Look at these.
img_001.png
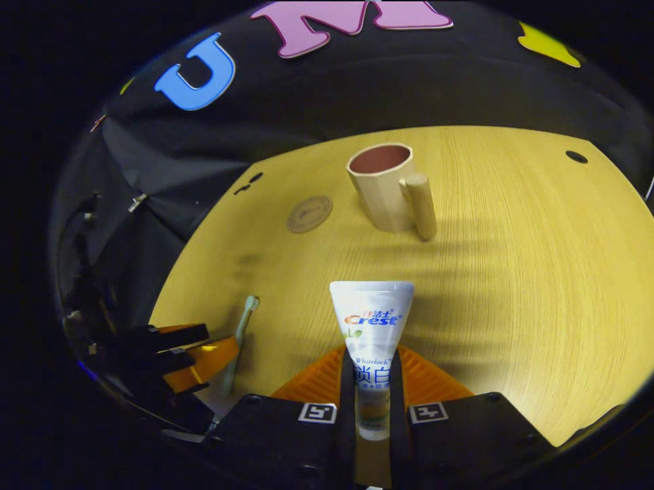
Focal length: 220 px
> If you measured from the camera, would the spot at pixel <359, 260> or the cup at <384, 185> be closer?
cup at <384, 185>
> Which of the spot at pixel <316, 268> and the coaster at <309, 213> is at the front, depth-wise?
spot at pixel <316, 268>
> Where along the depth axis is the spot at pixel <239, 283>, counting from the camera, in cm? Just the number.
34.7
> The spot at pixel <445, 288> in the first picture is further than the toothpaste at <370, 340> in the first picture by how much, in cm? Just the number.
7.7
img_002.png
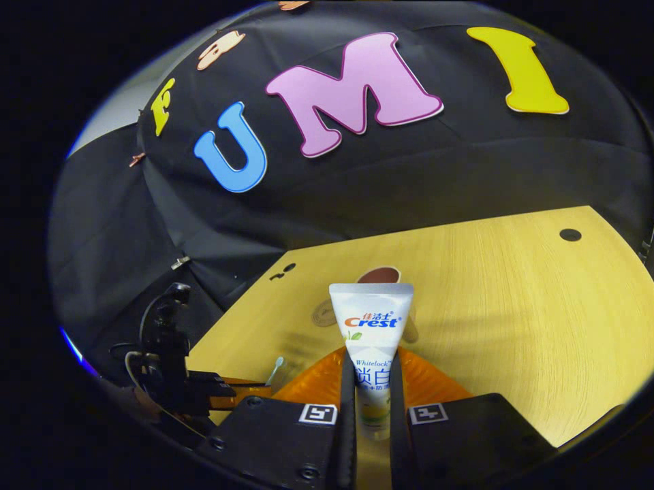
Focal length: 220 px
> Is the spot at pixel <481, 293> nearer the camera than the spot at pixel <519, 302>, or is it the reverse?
spot at pixel <519, 302>
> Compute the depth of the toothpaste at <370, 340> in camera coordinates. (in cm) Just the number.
11.0
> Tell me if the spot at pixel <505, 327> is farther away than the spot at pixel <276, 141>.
no
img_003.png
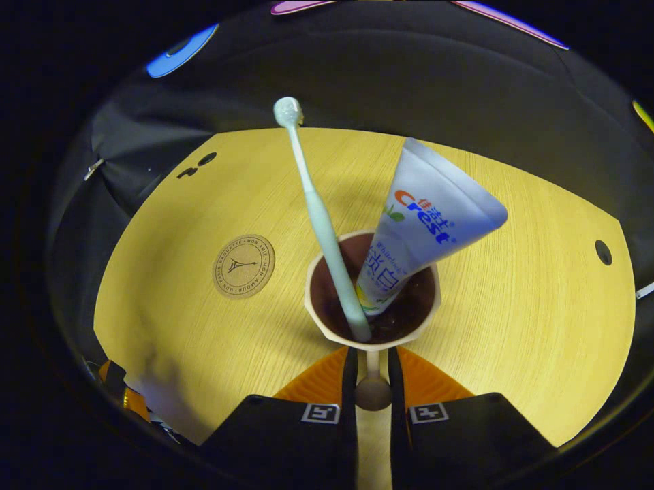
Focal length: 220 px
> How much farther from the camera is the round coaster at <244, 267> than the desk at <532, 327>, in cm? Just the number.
11.8
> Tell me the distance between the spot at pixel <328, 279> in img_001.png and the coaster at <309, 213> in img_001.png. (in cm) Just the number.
15.6
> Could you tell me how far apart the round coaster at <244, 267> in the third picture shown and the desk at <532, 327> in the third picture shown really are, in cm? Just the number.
33.7
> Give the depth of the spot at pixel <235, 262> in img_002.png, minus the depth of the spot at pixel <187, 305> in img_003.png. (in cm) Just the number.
76.1
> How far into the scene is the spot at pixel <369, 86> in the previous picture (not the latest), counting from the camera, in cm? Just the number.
34.7
